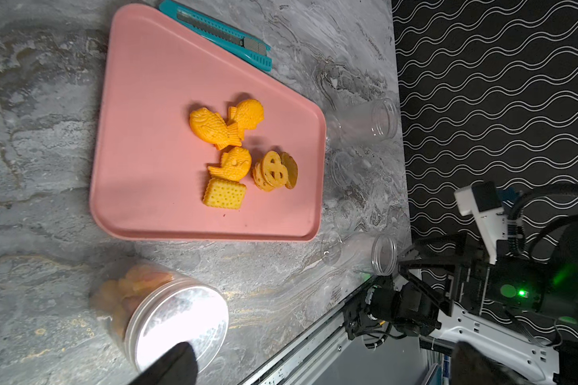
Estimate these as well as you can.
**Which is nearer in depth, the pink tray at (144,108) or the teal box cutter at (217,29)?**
the pink tray

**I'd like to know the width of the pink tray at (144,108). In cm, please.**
21.8 centimetres

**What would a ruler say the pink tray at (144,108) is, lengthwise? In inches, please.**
12.2 inches

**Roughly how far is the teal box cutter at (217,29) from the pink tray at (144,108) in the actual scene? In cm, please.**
13.1 centimetres

